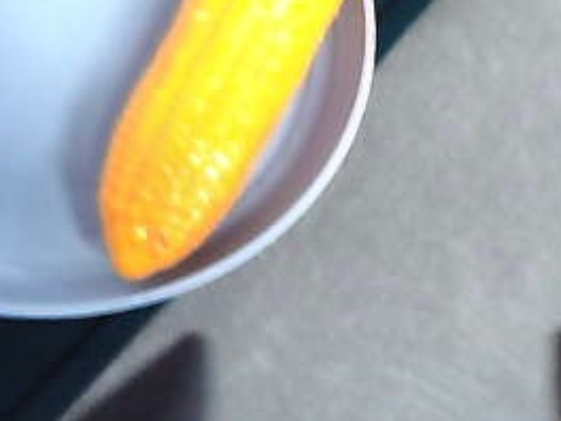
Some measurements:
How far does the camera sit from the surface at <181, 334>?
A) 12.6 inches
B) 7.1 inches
A) 12.6 inches
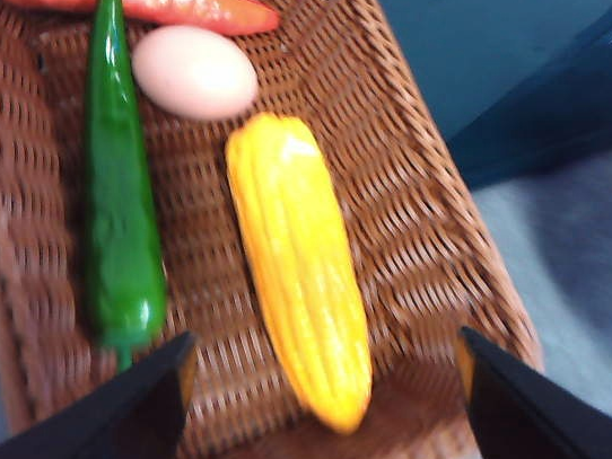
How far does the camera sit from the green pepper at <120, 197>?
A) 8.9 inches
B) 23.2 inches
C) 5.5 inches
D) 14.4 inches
A) 8.9 inches
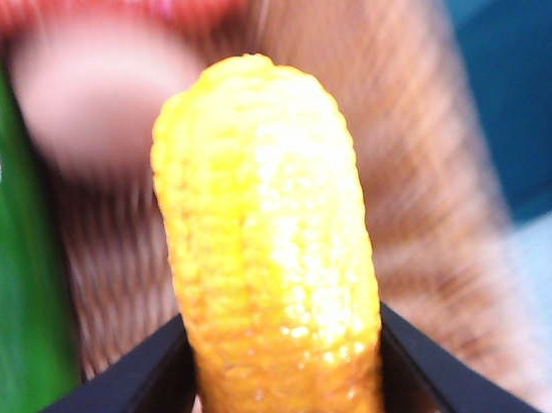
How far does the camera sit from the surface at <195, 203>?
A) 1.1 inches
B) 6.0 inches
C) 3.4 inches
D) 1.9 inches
C) 3.4 inches
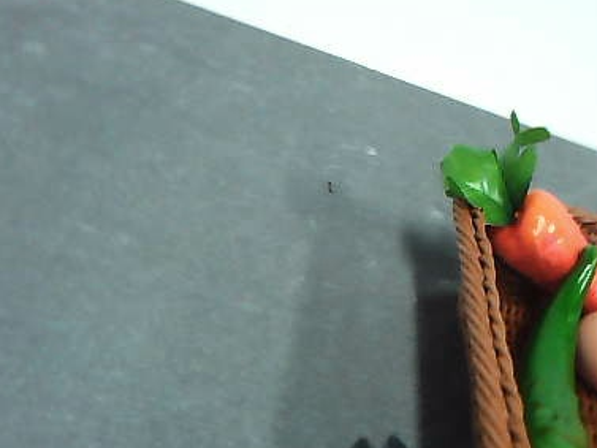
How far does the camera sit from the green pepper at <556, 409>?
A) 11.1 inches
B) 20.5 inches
A) 11.1 inches
